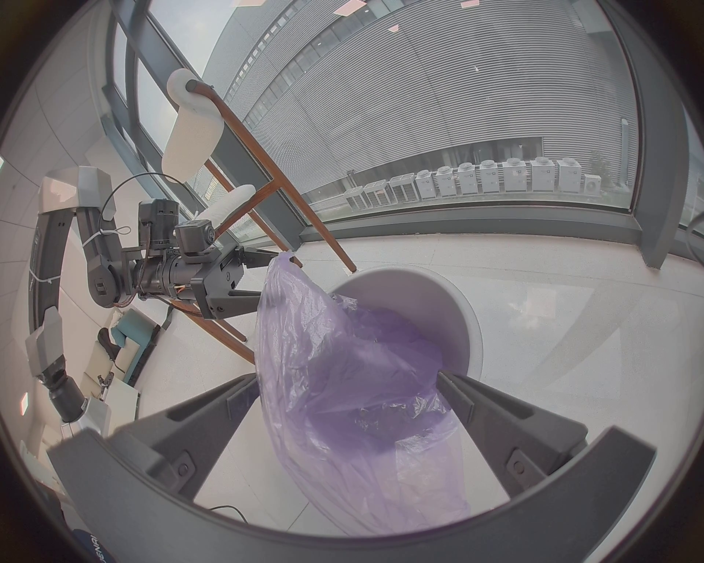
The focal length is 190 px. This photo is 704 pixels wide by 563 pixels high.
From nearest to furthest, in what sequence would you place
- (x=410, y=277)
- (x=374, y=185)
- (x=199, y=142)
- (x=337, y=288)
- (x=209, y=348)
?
(x=410, y=277), (x=337, y=288), (x=199, y=142), (x=374, y=185), (x=209, y=348)

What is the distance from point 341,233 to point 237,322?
696mm

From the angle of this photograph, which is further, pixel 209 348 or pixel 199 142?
pixel 209 348

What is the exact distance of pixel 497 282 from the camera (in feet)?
1.247

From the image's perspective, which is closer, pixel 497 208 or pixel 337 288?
pixel 337 288

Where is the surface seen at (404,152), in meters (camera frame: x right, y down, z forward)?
(0.168, -0.406, 0.516)

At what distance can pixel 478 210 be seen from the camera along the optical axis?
48.3cm

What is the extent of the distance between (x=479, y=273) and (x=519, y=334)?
179 millimetres

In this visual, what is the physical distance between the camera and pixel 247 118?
24.83 inches

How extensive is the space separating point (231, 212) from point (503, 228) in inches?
27.02

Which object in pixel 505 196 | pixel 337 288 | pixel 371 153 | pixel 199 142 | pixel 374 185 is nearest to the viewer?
pixel 337 288

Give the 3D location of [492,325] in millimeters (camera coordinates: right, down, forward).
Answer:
(290, 89, 330)

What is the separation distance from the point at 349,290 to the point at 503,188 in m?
0.549

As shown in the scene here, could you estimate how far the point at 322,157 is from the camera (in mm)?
675

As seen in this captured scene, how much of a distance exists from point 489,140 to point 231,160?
1014 mm

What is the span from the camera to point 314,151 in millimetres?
668

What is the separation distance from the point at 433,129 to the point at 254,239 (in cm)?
167.9

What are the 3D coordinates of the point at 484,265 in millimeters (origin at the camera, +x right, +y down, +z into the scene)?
(340, -42, 426)

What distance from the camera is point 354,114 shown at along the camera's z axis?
48.1 cm

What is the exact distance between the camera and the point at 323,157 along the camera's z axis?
2.212 ft

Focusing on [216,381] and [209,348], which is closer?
[216,381]

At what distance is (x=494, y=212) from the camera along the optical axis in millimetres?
446

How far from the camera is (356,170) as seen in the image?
655 mm
